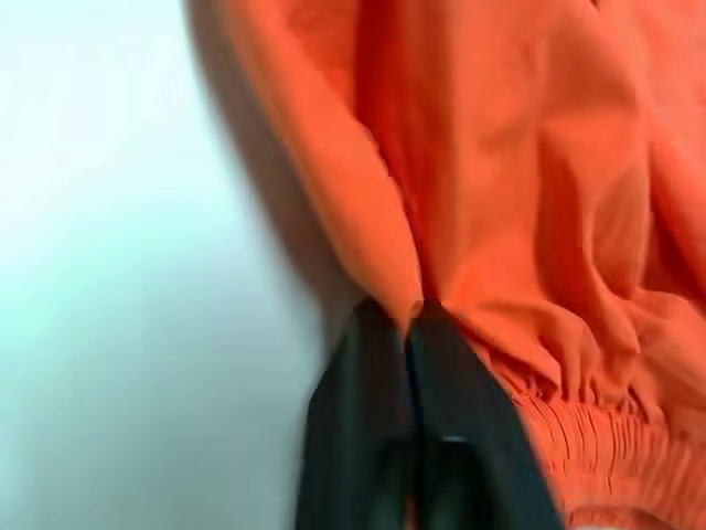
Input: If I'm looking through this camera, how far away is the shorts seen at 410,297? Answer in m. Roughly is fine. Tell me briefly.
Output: The shorts seen at 410,297 lies at roughly 0.07 meters from the camera.
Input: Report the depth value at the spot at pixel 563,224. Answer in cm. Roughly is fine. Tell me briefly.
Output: The spot at pixel 563,224 sits 10 centimeters from the camera.
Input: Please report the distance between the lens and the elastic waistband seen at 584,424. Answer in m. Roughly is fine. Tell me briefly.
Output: In this image, the depth of the elastic waistband seen at 584,424 is roughly 0.10 meters.
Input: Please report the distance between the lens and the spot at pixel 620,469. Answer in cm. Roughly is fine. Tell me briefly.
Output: The distance from the camera to the spot at pixel 620,469 is 10 centimeters.
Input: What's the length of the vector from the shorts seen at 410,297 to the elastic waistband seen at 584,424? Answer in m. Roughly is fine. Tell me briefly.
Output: The shorts seen at 410,297 and the elastic waistband seen at 584,424 are 0.06 meters apart.
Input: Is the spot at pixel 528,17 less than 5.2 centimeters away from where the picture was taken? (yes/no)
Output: No
